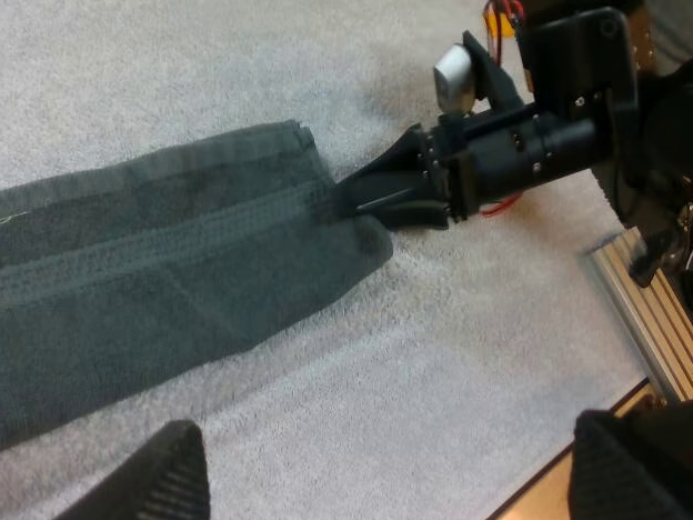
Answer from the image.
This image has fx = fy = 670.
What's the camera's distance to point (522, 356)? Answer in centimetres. Point (522, 356) sits about 55.3 cm away.
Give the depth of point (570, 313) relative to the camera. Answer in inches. Estimated at 23.7 in.
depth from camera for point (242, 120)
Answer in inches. 19.4 in, roughly.
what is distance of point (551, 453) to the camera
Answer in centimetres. 53.3 cm from the camera.
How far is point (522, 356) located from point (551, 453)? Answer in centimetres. That's roughly 7.9 cm.
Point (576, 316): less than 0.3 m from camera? No
